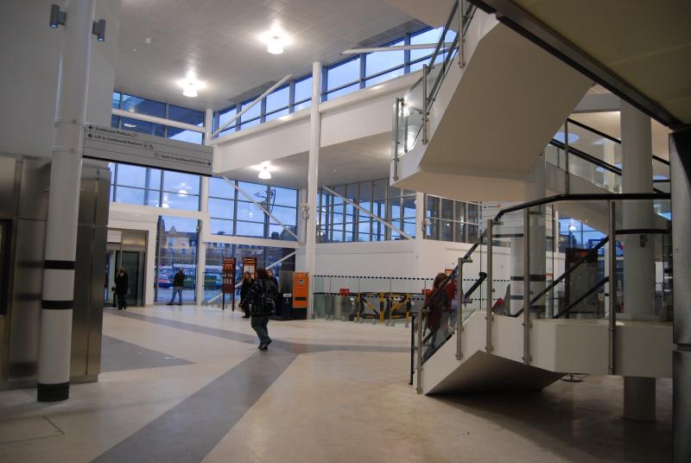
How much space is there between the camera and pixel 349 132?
64.2 ft

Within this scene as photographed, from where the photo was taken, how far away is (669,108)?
12.1ft

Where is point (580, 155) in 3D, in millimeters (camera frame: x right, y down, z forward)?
(4225, -1362, 10086)

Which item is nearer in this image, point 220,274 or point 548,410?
point 548,410

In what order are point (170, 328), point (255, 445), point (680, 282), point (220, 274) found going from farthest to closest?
1. point (220, 274)
2. point (170, 328)
3. point (255, 445)
4. point (680, 282)

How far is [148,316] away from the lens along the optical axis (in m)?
18.0

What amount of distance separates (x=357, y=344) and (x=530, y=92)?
23.4 ft

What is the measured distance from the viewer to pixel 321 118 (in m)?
20.7

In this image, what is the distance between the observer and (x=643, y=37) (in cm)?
281

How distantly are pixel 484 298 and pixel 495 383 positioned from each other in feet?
6.16

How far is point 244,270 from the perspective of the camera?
66.8 ft

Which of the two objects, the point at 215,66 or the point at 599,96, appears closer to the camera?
the point at 599,96

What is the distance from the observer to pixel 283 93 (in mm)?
25031

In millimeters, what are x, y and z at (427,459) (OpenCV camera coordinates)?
(686, 1921, 4707)

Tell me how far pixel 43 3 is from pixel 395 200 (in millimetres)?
19645

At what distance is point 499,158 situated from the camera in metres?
9.01

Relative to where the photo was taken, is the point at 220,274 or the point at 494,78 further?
the point at 220,274

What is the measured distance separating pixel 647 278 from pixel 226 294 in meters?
27.0

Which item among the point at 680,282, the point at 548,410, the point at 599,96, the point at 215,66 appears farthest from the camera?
the point at 215,66

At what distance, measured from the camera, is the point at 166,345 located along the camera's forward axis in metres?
11.1

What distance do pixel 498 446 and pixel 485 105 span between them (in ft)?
14.2

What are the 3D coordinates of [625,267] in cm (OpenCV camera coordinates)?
(262, 34, 524)

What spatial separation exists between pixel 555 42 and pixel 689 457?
262 cm
